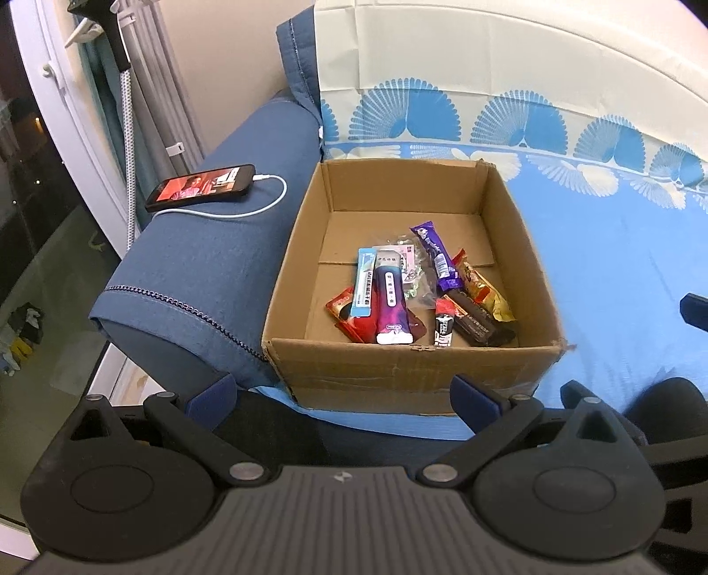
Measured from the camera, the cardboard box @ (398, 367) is 29 cm away.
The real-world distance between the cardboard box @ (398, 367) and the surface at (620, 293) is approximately 43 cm.
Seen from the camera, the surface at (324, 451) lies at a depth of 34 cm.
